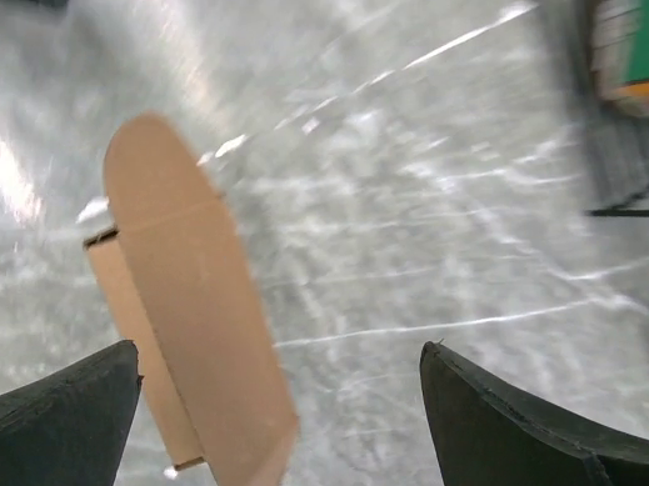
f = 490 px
The along-axis distance from the fingertips to the box located at (170, 265) works out to 1.5 inches.
In the left-right direction, the box located at (170, 265) is displaced from the claw by 1.6 inches to the left.
